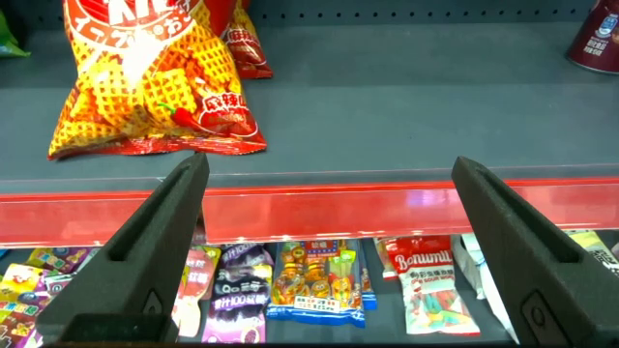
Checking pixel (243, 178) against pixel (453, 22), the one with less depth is pixel (243, 178).
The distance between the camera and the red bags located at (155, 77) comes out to twenty centimetres.
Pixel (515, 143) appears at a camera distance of twenty-seven centimetres.
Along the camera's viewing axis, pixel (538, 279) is eight centimetres out.
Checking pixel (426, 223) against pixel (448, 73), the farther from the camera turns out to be pixel (448, 73).
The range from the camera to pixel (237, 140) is twenty-three centimetres.
